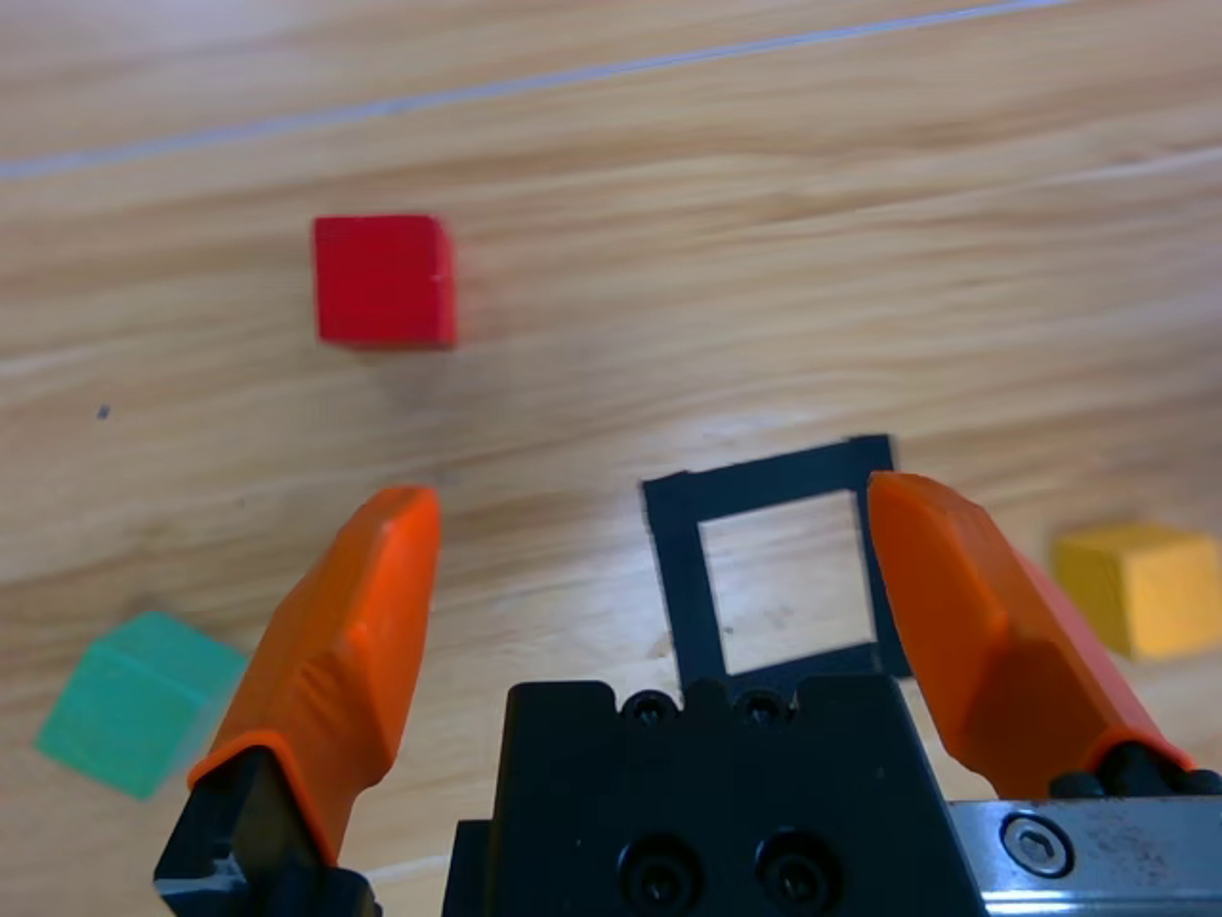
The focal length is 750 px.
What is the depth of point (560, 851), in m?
0.07
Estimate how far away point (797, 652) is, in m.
0.29
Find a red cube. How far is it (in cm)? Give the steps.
Location: (384, 279)
Endpoints: (315, 285), (452, 281)
Apparent size = √((452 − 315)² + (285 − 281)²) = 137 px
Actual size ≈ 4.1 cm
Distance from the camera = focal length × actual size ÷ apparent size = 750 × 4.1 ÷ 137 = 22.4 cm
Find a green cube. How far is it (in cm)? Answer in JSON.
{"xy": [134, 700], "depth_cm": 23.7}
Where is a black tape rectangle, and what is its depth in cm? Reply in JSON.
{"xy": [671, 575], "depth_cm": 28.7}
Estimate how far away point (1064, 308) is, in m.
0.29
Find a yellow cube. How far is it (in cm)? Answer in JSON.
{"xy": [1142, 583], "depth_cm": 26.6}
